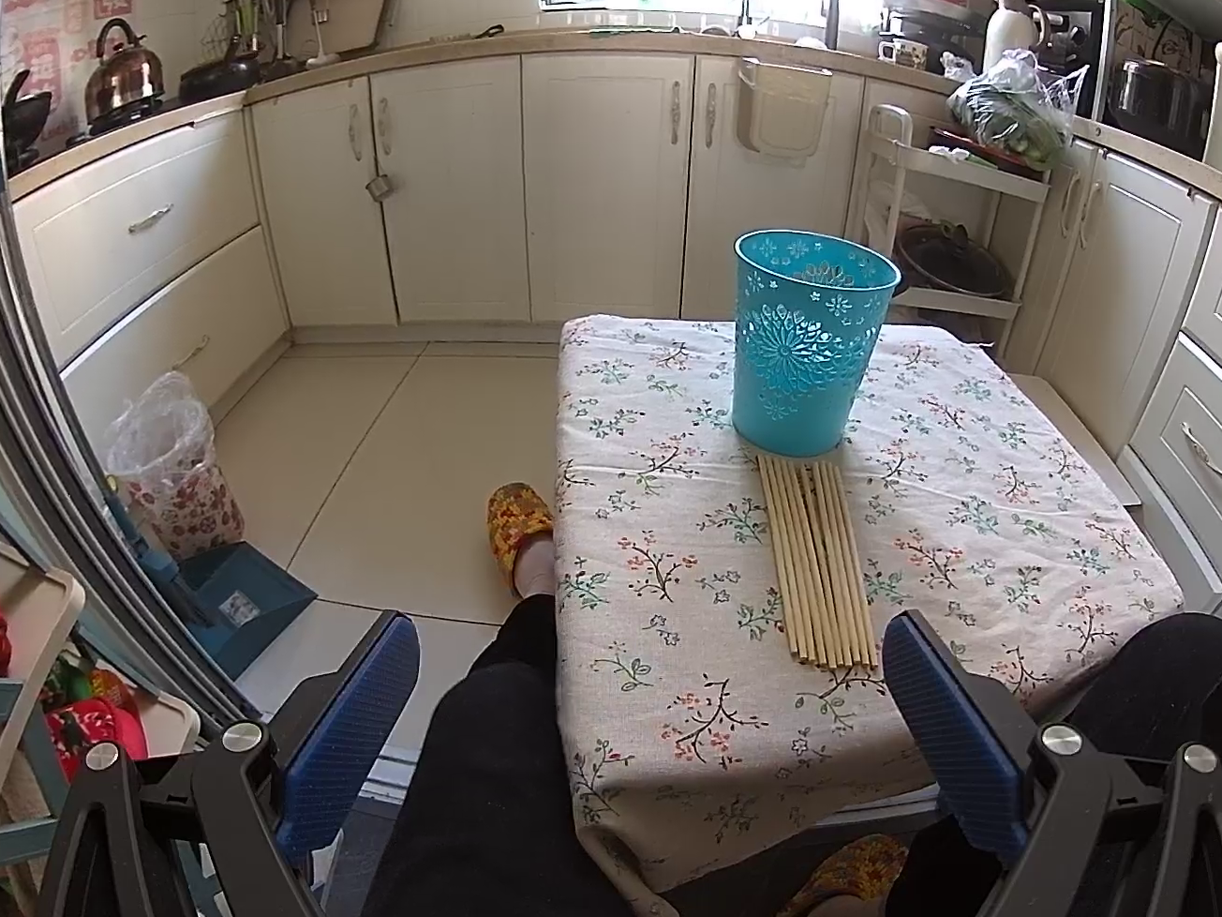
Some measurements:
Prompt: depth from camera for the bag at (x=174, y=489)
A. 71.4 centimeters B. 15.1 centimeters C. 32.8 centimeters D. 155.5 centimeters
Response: A. 71.4 centimeters

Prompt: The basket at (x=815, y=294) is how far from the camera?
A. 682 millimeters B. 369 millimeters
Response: B. 369 millimeters

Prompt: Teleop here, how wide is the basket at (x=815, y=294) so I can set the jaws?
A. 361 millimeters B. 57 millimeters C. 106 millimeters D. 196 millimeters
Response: C. 106 millimeters

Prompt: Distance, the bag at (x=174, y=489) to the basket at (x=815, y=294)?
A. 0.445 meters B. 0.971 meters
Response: B. 0.971 meters

